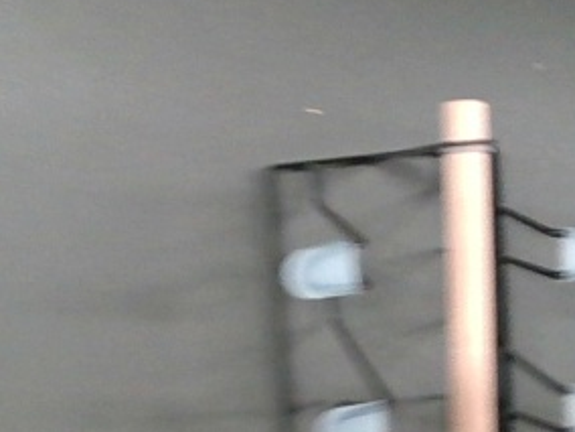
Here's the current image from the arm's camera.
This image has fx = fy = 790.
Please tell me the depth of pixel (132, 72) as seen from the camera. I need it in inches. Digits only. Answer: 17.5
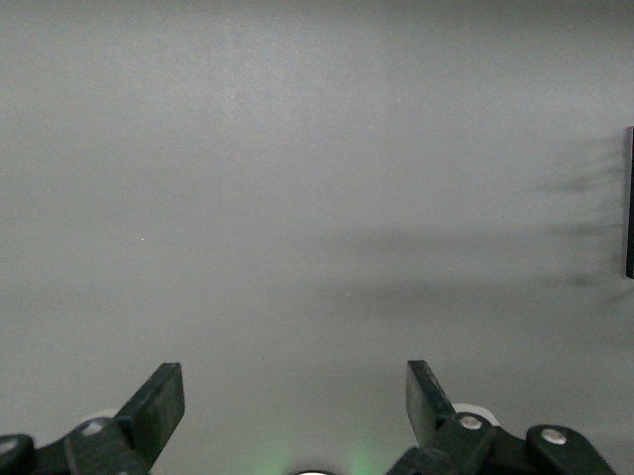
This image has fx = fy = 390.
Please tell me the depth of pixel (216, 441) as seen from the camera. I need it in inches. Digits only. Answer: 26.1
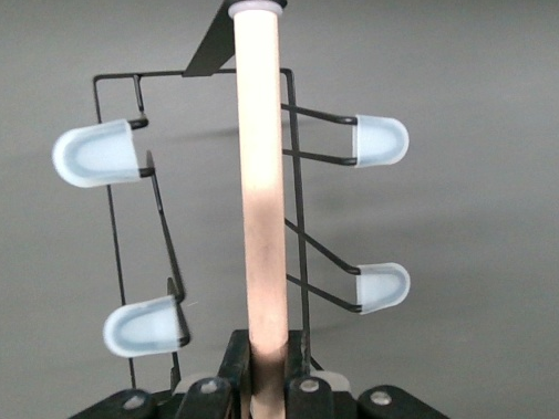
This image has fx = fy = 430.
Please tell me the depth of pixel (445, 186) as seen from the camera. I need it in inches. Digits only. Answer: 19.0
